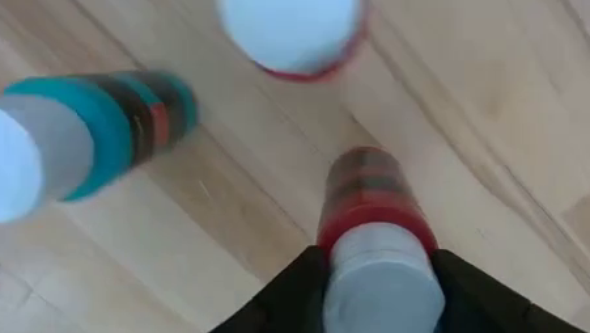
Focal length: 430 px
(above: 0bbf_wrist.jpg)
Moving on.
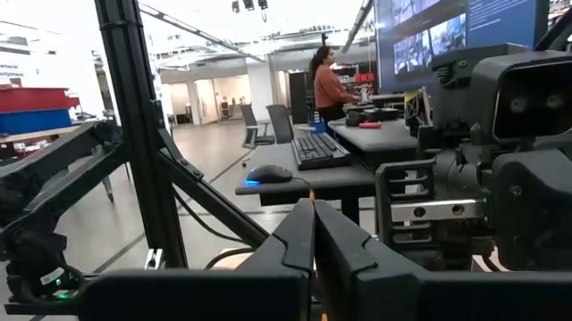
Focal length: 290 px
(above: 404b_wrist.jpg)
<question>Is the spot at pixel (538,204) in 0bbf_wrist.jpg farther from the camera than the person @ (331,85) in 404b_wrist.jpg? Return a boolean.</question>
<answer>false</answer>
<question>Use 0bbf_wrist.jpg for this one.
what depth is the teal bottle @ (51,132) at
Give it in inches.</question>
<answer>4.0</answer>
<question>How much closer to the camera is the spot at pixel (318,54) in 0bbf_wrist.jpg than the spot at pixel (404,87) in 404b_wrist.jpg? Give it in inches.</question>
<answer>34.6</answer>
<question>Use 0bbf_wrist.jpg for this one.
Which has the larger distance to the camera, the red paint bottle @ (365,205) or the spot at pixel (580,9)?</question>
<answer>spot at pixel (580,9)</answer>
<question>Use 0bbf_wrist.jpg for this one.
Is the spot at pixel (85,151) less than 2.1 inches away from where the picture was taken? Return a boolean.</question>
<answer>false</answer>
